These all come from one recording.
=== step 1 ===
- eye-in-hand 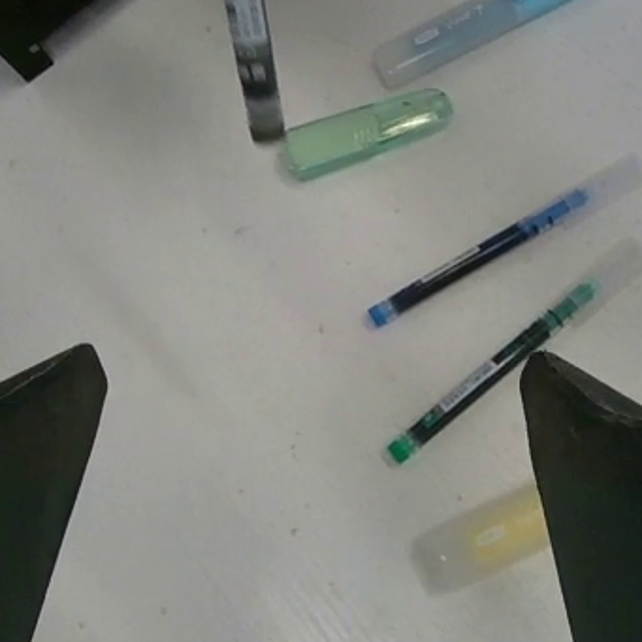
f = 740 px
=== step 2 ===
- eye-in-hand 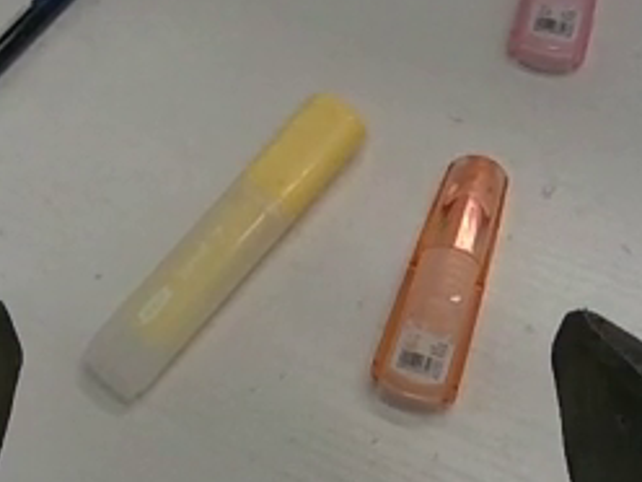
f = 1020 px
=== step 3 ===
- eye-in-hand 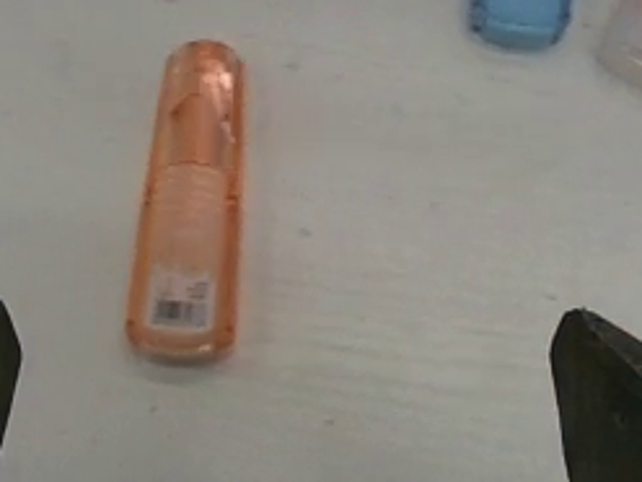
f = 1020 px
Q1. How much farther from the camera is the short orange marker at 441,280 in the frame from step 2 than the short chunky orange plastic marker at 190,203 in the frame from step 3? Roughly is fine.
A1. 5 cm.

